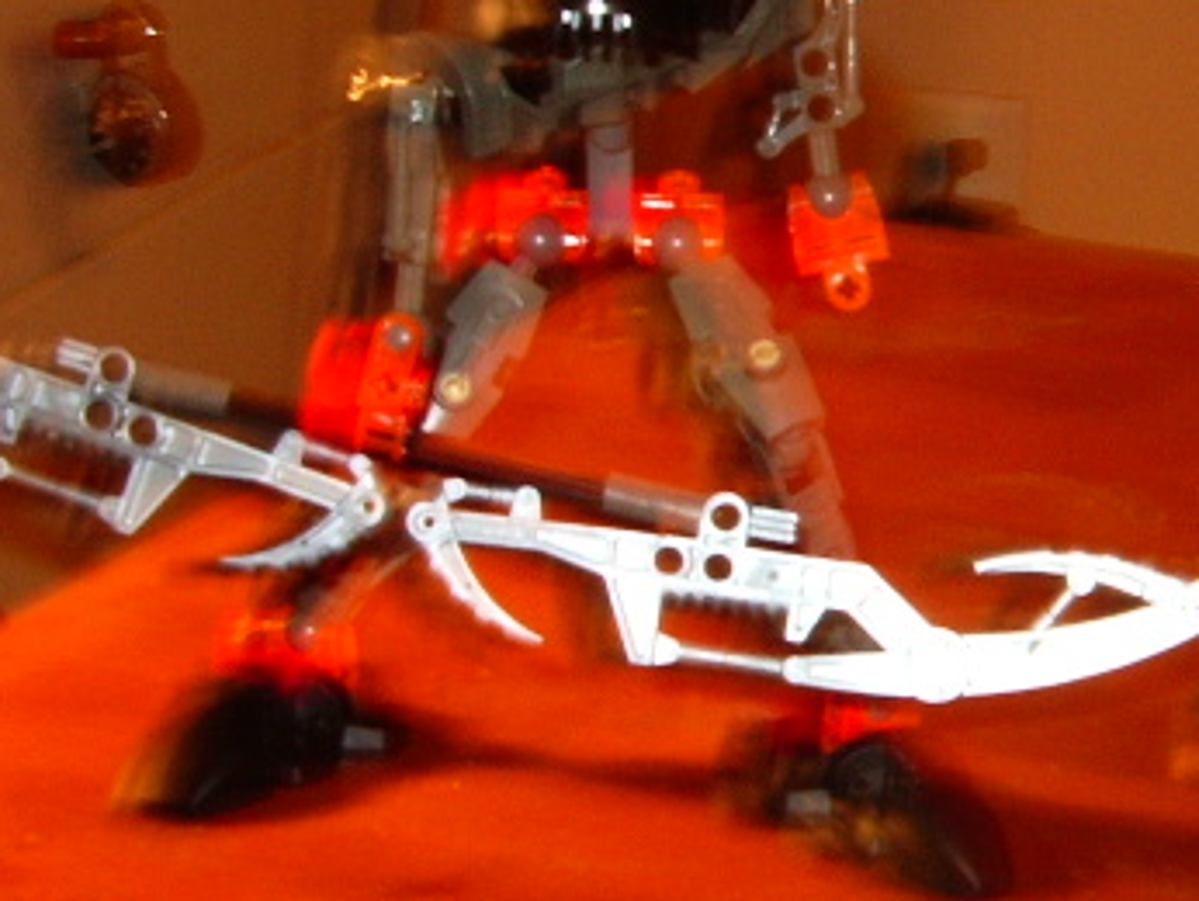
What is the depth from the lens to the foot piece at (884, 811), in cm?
59.1
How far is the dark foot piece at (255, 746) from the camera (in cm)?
61.5
